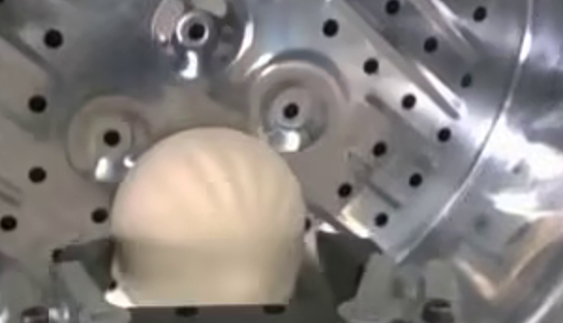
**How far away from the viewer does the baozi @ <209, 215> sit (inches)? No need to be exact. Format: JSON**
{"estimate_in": 8}

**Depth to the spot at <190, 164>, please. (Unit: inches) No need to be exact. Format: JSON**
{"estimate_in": 8}

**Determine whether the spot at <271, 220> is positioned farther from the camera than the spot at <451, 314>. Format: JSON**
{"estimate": true}

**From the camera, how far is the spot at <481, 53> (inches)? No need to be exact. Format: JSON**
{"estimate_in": 10}

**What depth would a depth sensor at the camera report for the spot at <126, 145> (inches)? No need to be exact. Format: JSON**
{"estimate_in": 9}

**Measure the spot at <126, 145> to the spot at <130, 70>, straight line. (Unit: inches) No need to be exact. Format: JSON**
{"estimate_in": 1}

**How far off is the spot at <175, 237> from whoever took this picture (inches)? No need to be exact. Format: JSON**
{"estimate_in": 8}

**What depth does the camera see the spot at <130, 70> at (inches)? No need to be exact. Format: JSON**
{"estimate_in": 9}

